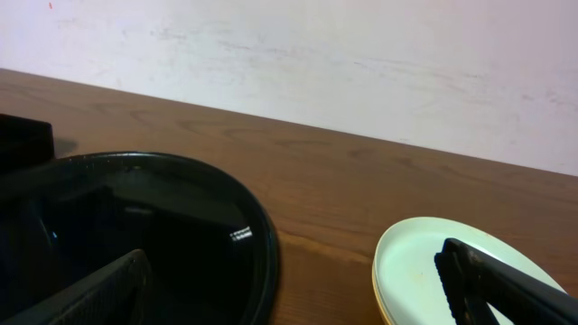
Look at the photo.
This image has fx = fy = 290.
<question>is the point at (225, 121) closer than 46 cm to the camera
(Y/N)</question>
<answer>N.</answer>
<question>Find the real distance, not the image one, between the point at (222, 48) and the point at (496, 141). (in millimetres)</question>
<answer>569 mm.</answer>
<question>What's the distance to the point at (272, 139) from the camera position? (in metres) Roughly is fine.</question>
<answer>0.56 m.</answer>
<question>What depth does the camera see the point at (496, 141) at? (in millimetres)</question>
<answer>565 mm.</answer>
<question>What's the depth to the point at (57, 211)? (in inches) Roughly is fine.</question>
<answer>13 in.</answer>
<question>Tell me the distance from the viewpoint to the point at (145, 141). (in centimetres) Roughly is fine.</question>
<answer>50 cm.</answer>
